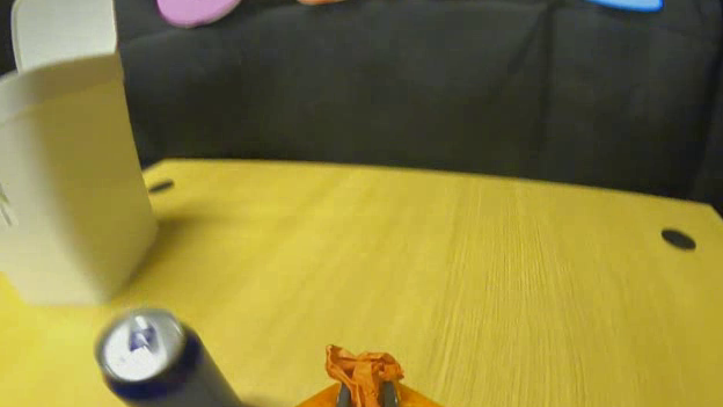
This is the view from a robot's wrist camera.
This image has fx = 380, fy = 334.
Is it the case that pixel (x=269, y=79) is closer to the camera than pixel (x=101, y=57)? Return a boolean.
false
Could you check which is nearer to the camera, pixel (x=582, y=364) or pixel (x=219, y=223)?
pixel (x=582, y=364)
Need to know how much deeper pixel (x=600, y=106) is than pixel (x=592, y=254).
147mm
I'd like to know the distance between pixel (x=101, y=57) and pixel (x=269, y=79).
394mm
